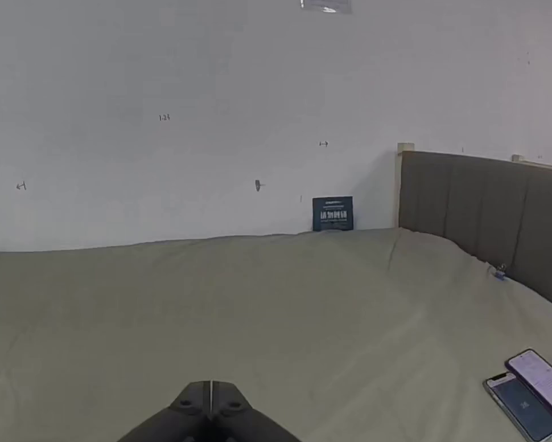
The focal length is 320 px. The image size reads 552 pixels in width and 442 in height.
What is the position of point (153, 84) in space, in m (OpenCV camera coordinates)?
(-0.433, -0.517, 1.073)

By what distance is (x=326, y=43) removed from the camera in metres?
1.171

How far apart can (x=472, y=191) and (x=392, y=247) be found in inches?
11.85

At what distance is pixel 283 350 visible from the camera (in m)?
0.502

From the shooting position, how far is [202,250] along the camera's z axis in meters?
1.016

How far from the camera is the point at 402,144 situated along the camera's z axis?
128.0 centimetres

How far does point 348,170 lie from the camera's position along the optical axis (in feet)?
4.248

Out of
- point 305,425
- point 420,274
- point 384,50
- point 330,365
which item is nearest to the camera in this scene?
point 305,425

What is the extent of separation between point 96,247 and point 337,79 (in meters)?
1.162

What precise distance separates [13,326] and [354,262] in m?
0.850

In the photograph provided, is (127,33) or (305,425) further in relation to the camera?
(127,33)

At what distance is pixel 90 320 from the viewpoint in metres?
0.552

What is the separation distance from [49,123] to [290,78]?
37.38 inches

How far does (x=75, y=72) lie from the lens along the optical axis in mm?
993

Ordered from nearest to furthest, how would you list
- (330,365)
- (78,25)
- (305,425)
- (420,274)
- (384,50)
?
(305,425) → (330,365) → (420,274) → (78,25) → (384,50)

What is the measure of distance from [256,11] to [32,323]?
125.8 cm

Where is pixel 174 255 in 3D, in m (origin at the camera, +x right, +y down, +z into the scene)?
(-0.311, 0.106, 0.961)

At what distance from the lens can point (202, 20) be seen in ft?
3.476

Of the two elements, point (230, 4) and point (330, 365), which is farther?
point (230, 4)

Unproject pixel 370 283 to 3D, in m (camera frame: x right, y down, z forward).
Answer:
(0.227, 0.144, 0.741)

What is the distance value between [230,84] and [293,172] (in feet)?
1.344

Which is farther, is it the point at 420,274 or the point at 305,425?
the point at 420,274

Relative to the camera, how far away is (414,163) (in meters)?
1.166
